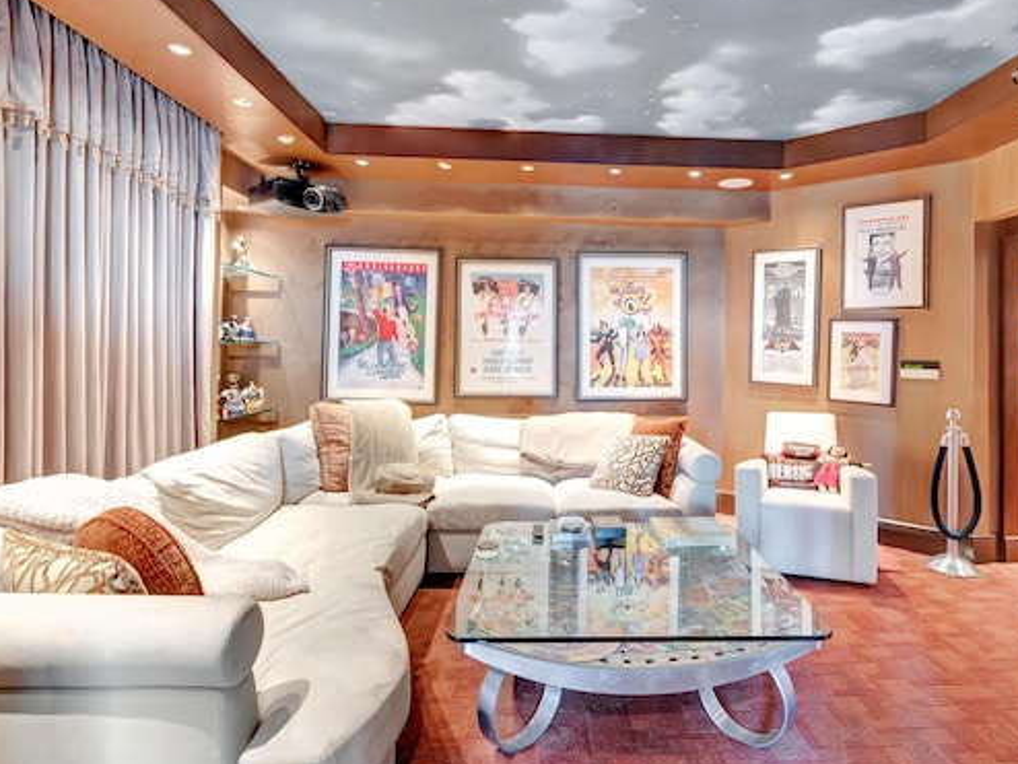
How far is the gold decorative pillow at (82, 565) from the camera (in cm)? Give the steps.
Edges: (0, 576), (141, 580)
True size ≈ 35.2 cm
Size in pixels = √((141 - 0)² + (580 - 576)²) = 141 px
Focal length ≈ 640 px
Distance from the camera = focal length · true size / size in pixels = 640 · 35.2 / 141 = 159.8 cm
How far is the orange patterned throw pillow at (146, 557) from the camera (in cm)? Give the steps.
Edges: (88, 520), (204, 594)
True size ≈ 36.8 cm
Size in pixels = √((204 - 88)² + (594 - 520)²) = 138 px
Distance from the camera = focal length · true size / size in pixels = 640 · 36.8 / 138 = 170.7 cm
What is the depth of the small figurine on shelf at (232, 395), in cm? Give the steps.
Edges: (229, 372), (233, 417)
True size ≈ 32.0 cm
Size in pixels = √((233 - 229)² + (417 - 372)²) = 45 px
Distance from the camera = focal length · true size / size in pixels = 640 · 32.0 / 45 = 455.1 cm
